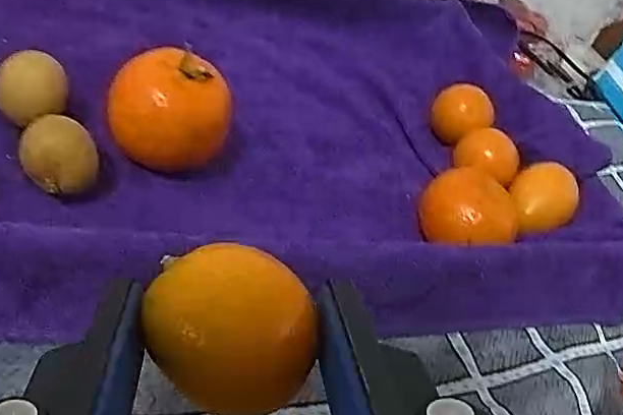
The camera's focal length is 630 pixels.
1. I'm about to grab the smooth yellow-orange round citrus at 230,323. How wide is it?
34 mm
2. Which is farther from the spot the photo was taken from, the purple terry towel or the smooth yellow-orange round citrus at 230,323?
the purple terry towel
